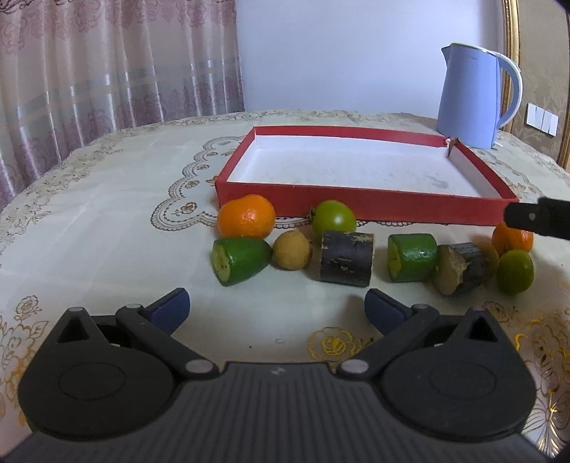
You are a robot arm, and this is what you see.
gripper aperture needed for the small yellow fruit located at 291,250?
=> 25 millimetres.
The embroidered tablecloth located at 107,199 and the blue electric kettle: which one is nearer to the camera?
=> The embroidered tablecloth.
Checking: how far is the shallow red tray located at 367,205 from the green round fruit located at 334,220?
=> 46 millimetres.
